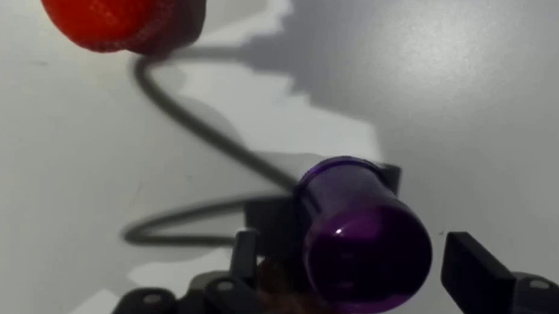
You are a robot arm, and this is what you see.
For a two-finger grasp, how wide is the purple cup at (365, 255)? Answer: Roughly 0.043 m.
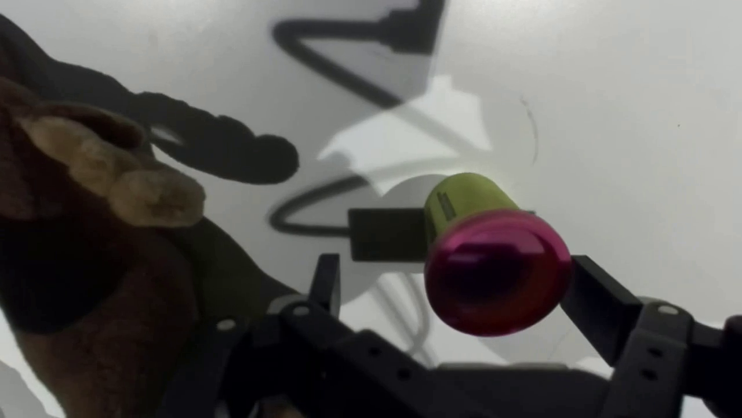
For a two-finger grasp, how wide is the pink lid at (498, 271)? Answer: Roughly 0.050 m.
